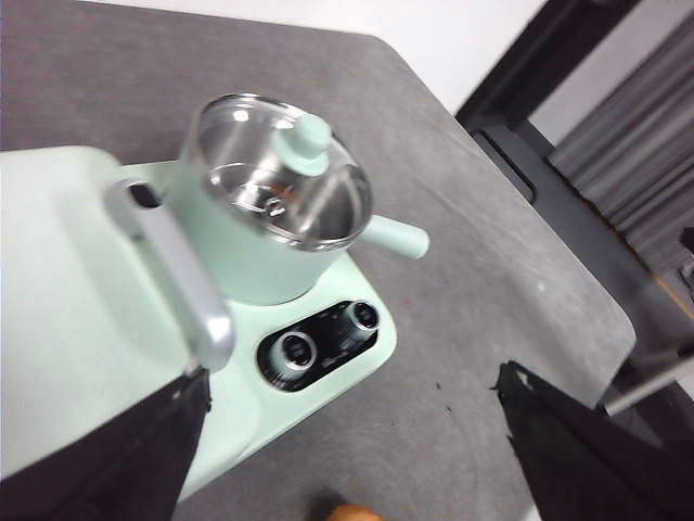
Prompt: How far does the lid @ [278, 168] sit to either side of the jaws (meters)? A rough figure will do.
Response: left: 0.06

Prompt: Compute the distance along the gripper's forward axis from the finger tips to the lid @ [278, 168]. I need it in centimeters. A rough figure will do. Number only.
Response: 28

